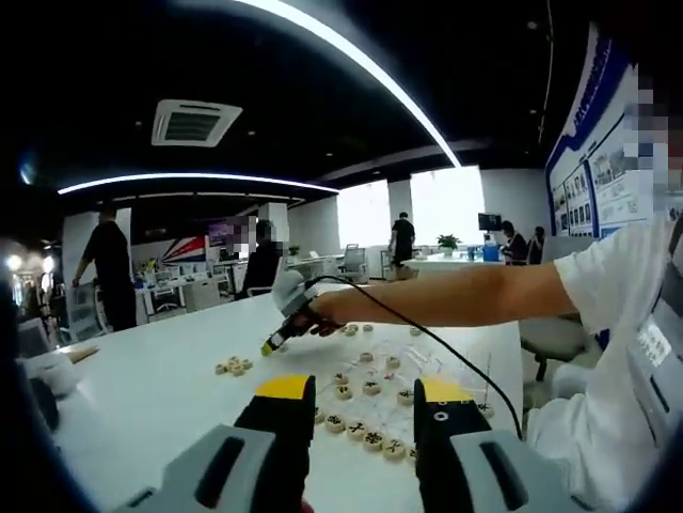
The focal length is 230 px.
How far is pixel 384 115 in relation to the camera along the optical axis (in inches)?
103.12

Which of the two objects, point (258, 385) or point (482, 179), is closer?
point (258, 385)

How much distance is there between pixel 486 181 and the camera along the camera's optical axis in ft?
12.863

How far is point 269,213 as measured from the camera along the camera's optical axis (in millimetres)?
5996

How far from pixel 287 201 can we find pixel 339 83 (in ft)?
15.996

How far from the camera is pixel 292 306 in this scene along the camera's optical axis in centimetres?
41.5

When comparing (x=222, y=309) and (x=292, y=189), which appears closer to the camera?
(x=222, y=309)

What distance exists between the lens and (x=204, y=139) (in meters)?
1.865

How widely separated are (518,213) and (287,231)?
605.4 cm

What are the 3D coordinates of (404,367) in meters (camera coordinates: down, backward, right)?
(0.168, -0.393, 0.089)

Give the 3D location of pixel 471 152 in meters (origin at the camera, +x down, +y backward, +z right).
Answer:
(-2.542, -3.675, 2.324)

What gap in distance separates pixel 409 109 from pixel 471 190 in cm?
281.3

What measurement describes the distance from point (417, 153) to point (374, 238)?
94.50 inches

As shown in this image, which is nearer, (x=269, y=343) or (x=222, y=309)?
(x=269, y=343)

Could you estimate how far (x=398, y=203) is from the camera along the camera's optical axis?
5.105m

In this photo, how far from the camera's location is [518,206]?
11.819 ft

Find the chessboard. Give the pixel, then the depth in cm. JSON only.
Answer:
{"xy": [412, 369], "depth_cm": 38.2}

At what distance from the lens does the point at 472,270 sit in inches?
12.08
